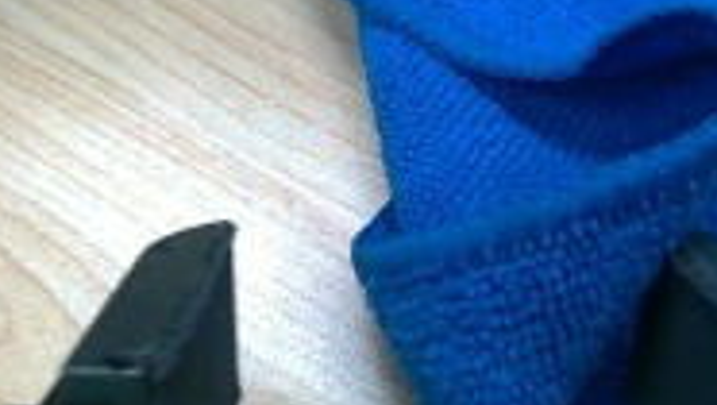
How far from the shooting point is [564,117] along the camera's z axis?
0.109 metres

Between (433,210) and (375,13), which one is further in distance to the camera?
(375,13)

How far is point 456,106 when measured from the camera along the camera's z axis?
0.382ft

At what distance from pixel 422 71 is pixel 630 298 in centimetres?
5.0

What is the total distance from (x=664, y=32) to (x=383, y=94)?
1.60 inches

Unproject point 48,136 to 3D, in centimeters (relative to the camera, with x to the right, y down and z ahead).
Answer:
(-5.5, -1.2, 14.9)

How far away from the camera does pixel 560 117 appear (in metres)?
0.110

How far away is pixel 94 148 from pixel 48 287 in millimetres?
27

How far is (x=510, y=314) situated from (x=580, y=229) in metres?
0.011

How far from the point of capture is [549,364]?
0.285ft

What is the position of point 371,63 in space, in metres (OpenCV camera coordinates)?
(0.002, -0.021, 0.129)

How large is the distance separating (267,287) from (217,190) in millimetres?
20

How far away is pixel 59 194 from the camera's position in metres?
0.142

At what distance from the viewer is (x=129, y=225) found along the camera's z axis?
13.8 cm

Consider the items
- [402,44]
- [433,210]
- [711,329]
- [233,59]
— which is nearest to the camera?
[711,329]

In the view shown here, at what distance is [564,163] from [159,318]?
0.055 m

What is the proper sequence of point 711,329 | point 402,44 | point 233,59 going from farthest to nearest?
point 233,59 > point 402,44 > point 711,329

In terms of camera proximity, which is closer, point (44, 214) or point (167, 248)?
point (167, 248)

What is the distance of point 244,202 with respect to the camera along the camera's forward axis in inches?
5.43

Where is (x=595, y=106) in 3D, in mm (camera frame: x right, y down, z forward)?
(31, -12, 108)

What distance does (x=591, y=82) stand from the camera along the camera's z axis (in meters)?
0.110

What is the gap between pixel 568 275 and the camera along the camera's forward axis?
85mm

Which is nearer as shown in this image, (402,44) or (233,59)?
(402,44)
